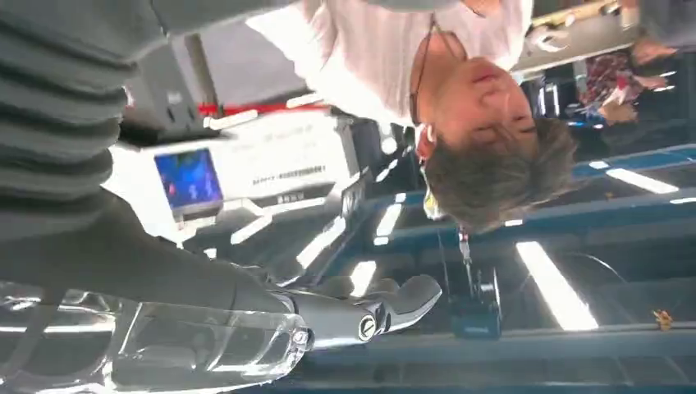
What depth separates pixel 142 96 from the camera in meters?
1.19

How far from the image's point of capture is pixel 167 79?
129.2 cm

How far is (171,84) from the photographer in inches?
51.21
